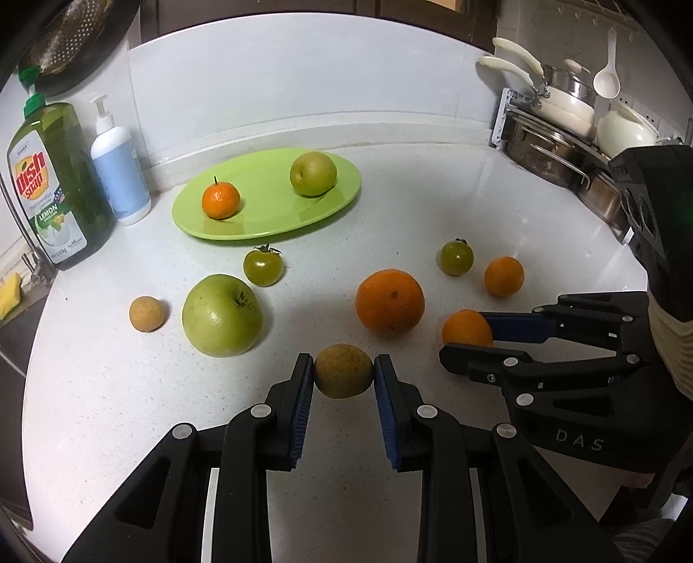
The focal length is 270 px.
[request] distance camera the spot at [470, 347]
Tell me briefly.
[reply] Close to 0.127 m.
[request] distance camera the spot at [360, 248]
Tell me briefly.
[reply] Close to 0.228 m.
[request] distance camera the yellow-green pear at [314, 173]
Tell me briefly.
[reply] Close to 0.247 m.
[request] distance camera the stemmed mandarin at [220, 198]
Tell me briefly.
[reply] Close to 0.231 m.
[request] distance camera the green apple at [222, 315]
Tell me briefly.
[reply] Close to 0.130 m.
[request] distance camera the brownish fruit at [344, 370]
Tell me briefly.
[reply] Close to 0.108 m.
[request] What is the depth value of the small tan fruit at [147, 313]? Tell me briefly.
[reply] Roughly 0.154 m from the viewpoint.
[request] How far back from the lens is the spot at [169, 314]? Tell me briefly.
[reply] Its depth is about 0.177 m.
